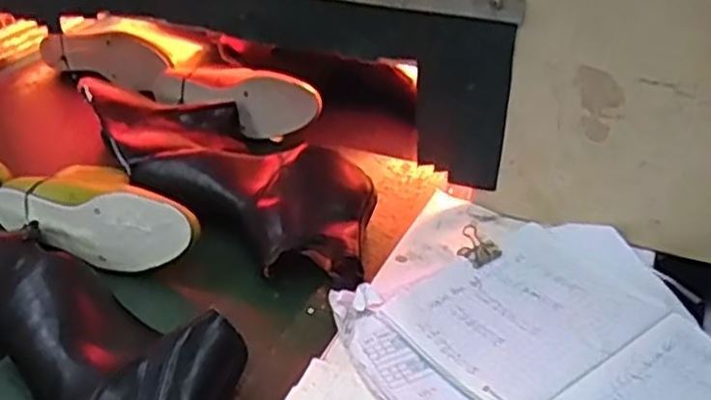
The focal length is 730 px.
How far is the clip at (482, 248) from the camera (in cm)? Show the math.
Edge pixels: (463, 226), (498, 257)
Physical span ≈ 4.3 cm
Span in the image = sqrt((498 - 463)^2 + (257 - 226)^2) = 47 px
Depth = focal length * physical span / span in the image = 730 * 4.3 / 47 = 66.8 cm
